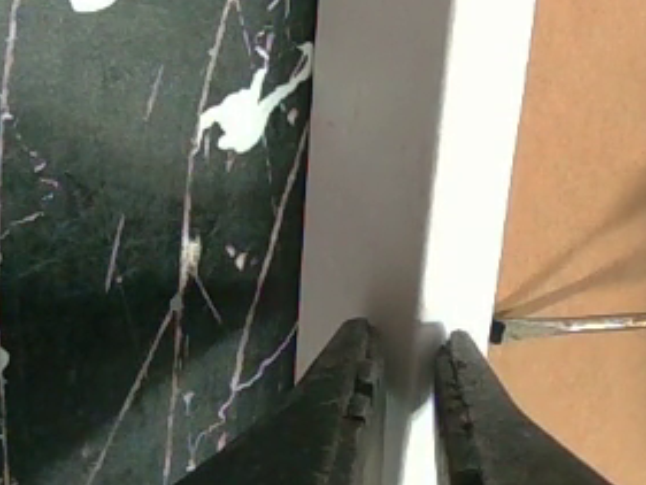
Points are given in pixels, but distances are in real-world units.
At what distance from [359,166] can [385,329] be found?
0.080ft

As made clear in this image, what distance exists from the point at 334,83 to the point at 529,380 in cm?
7.6

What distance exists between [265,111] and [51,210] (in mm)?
34

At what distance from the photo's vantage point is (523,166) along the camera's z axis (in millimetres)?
160

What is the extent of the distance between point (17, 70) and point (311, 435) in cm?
5.3

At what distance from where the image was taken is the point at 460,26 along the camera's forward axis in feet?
0.414

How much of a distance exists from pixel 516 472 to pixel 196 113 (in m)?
0.069

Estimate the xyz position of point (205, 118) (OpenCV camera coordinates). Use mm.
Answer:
(-15, -17, 135)

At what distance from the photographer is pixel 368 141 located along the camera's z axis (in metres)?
0.141

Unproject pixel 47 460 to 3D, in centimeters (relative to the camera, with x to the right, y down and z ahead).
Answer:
(-3.6, 2.9, 13.6)

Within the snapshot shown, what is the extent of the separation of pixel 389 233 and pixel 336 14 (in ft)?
0.104

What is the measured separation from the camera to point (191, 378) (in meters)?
0.150

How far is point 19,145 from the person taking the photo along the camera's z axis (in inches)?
4.64

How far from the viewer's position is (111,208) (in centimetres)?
13.0

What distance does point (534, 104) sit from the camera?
156 millimetres

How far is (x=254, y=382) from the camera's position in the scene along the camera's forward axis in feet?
0.525

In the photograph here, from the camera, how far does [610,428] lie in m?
0.222

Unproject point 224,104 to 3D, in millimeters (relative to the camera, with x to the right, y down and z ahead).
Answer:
(-13, -19, 137)
